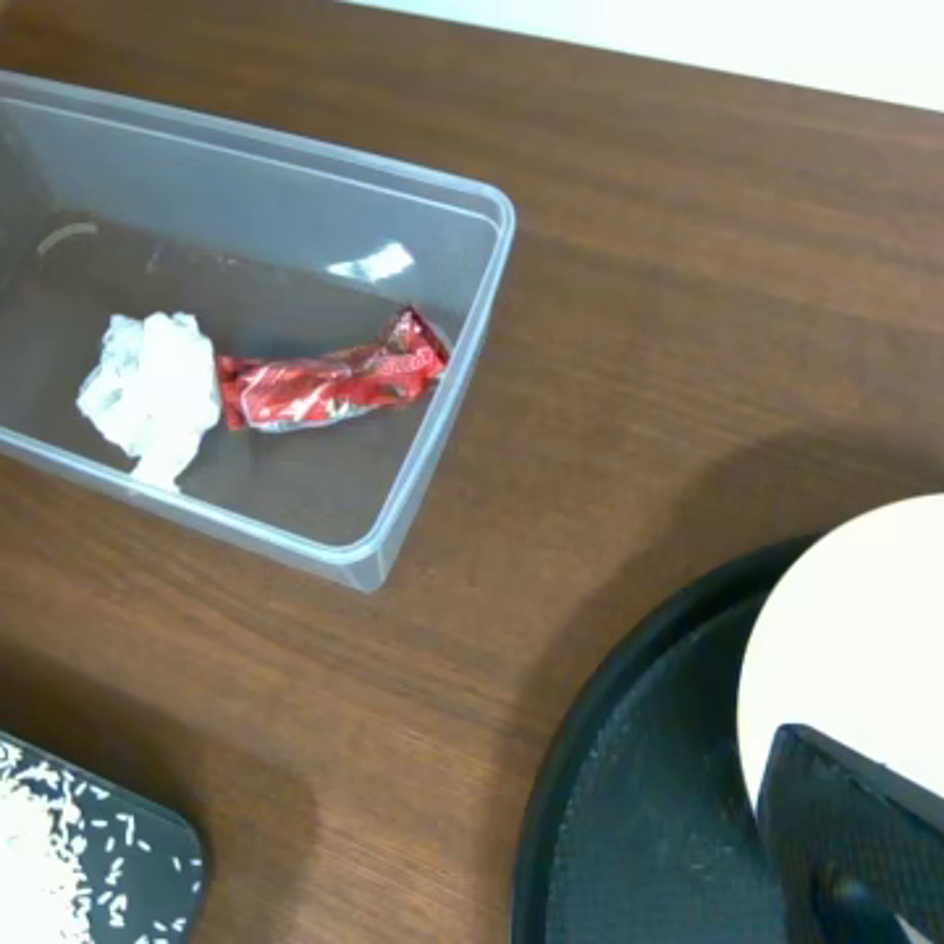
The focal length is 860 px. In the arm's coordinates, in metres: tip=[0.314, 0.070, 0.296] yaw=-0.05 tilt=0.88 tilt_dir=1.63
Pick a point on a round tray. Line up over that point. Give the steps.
Round tray: pixel (643, 866)
Spot straight below the gripper: (445, 830)
Error right in the picture ~ 0.083 m
Error up in the picture ~ -0.014 m
Picture right, in the arm's axes = (cos(yaw), sin(yaw)) = (cos(-0.05), sin(-0.05)) = (0.999, -0.050)
Picture up, in the arm's axes = (-sin(yaw), cos(yaw)) = (0.050, 0.999)
Move = error right * picture right + error up * picture up = 0.083 * (0.999, -0.050) + (-0.014) * (0.050, 0.999) = (0.082, -0.018) m
New position = tip + move = (0.314, 0.070) + (0.082, -0.018) = (0.396, 0.052) m
Length of the move = sqrt(0.082**2 + (-0.018)**2) = 0.084 m
Already lined up (within 0.02 m)? 0.084 >= 0.02, so no
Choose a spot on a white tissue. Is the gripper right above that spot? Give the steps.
White tissue: pixel (148, 402)
Spot straight below the gripper: (445, 830)
Error right in the picture ~ -0.142 m
Error up in the picture ~ 0.199 m
Picture right, in the arm's axes = (cos(yaw), sin(yaw)) = (cos(-0.05), sin(-0.05)) = (0.999, -0.050)
Picture up, in the arm's axes = (-sin(yaw), cos(yaw)) = (0.050, 0.999)
Move = error right * picture right + error up * picture up = -0.142 * (0.999, -0.050) + 0.199 * (0.050, 0.999) = (-0.132, 0.206) m
New position = tip + move = (0.314, 0.070) + (-0.132, 0.206) = (0.182, 0.276) m
Length of the move = sqrt((-0.132)**2 + 0.206**2) = 0.245 m
Lined up (within 0.02 m)? 0.245 >= 0.02, so no
